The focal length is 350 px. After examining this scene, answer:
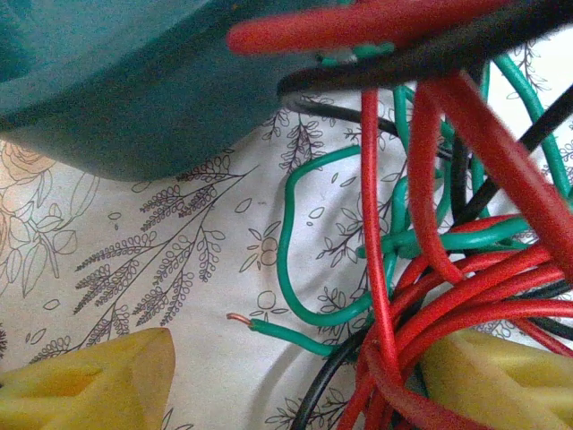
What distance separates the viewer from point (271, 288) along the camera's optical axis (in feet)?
0.346

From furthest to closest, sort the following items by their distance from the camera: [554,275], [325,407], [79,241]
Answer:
[79,241]
[325,407]
[554,275]

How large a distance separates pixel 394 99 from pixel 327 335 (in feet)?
0.253

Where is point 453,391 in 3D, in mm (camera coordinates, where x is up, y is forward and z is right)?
(-38, 75, 36)

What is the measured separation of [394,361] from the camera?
0.071 meters

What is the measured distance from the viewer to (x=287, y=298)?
102mm

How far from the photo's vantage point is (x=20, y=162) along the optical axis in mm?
126

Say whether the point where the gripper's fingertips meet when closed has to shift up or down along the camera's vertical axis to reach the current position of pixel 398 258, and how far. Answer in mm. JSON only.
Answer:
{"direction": "up", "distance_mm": 22}

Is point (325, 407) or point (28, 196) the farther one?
point (28, 196)

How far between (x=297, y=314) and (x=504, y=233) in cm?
5.7

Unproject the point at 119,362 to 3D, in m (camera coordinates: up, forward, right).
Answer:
(-0.031, 0.072, -0.036)

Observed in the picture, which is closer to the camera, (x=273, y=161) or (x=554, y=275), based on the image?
(x=554, y=275)

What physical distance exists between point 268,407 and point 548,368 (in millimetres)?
69

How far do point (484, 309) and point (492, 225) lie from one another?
0.060 feet

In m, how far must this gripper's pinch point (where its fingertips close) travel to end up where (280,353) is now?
0.010

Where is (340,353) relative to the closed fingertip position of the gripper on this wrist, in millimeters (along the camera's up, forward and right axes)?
(-3, 1, 12)

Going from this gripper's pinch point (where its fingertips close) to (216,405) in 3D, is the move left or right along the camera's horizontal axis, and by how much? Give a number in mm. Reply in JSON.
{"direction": "left", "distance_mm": 23}

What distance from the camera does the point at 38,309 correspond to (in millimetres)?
112

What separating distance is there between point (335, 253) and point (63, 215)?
0.094 m

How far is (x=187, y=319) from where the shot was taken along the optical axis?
10.6 centimetres

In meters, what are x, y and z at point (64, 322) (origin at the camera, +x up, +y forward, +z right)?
(-0.034, 0.110, -0.072)

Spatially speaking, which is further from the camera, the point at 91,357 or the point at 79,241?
the point at 79,241

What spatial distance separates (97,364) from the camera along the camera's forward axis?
0.236 ft

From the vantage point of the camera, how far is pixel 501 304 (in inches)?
2.74

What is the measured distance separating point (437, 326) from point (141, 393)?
0.066 metres

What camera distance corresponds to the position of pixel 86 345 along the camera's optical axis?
0.108 metres

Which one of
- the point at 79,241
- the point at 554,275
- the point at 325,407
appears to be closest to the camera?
the point at 554,275
